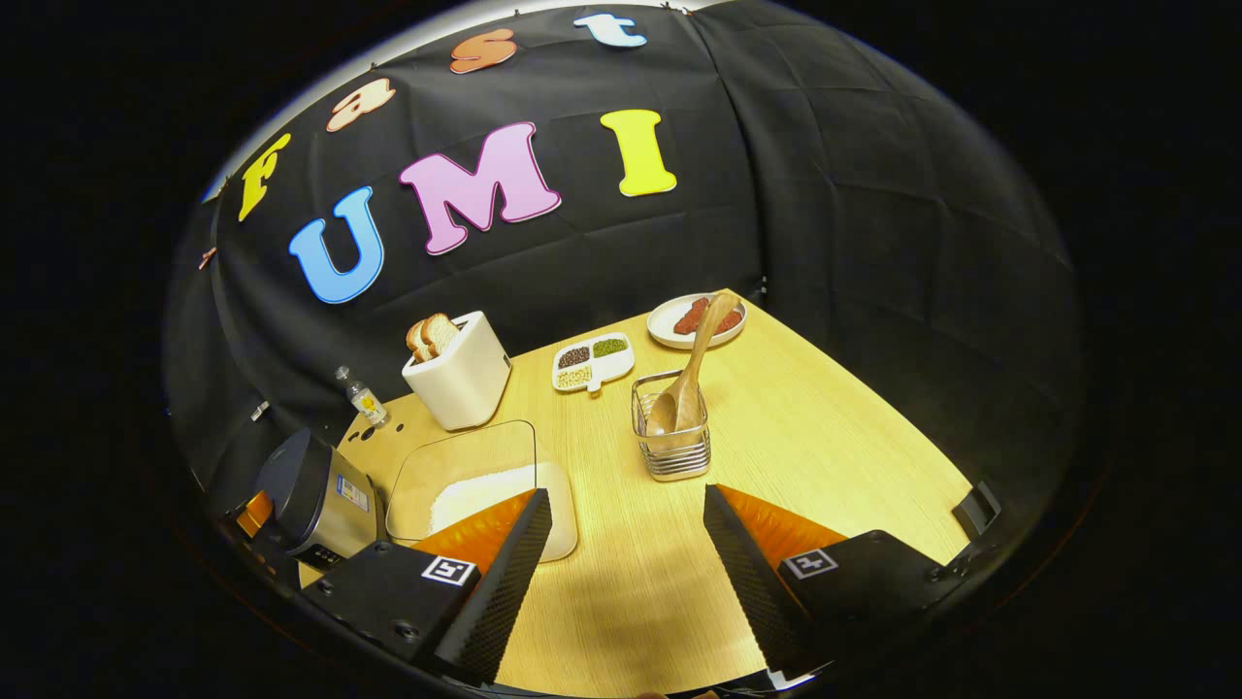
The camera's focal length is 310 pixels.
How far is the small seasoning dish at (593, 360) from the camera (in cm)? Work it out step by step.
True size ≈ 16.4 cm
Edge pixels: (551, 378), (632, 352)
Apparent size = sqrt((632 - 551)^2 + (378 - 352)^2) = 85 px
Distance from the camera = focal length * true size / apparent size = 310 * 16.4 / 85 = 59.8 cm
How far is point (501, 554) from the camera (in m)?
0.079
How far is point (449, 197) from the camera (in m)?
0.561
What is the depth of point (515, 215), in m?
0.646
